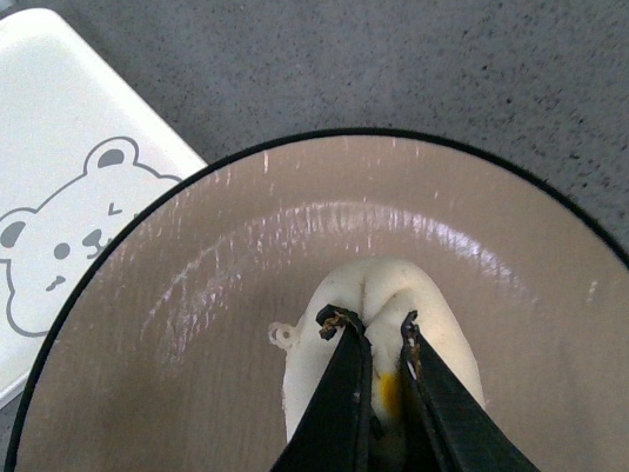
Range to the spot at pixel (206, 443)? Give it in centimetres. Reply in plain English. Roughly 17.3 centimetres from the viewpoint.
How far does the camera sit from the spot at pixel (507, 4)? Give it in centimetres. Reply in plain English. It's 28.2 centimetres away.
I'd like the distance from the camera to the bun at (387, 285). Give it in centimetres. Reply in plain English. About 10.1 centimetres from the camera.
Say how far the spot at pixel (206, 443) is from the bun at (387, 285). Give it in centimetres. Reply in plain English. Best guess: 11.3 centimetres.
